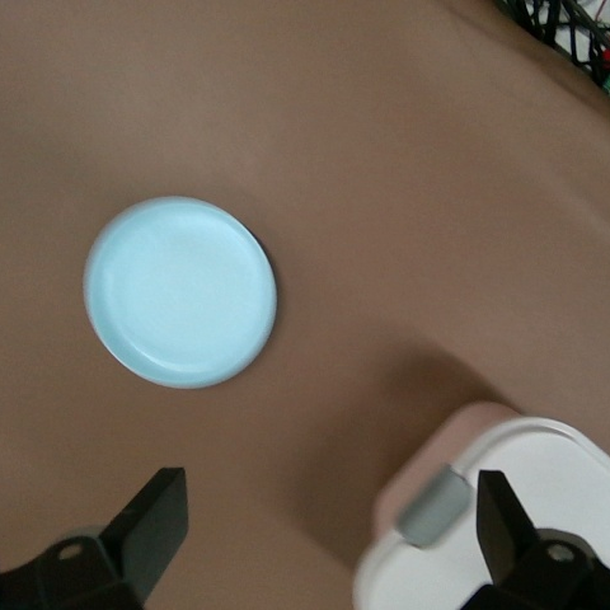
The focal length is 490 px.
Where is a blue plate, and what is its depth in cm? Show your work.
Pixel: (178, 278)
Edge pixels: (110, 223), (250, 362)
Apparent size = √((250 - 110)² + (362 - 223)²) = 197 px
Real size ≈ 19.2 cm
Depth = focal length · real size / apparent size = 490 · 19.2 / 197 = 47.8 cm
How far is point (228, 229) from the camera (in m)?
0.49
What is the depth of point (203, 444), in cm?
52.3
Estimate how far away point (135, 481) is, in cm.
52.4
